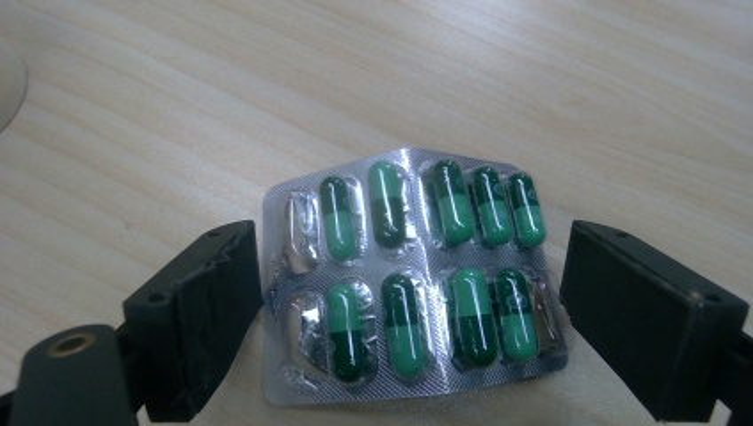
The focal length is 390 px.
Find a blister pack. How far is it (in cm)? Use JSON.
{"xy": [412, 295], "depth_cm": 8.6}
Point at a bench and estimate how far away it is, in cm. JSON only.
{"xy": [535, 91], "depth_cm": 12.9}
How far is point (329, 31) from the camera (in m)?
0.13
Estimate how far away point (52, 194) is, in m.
0.11
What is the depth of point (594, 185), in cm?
11.8
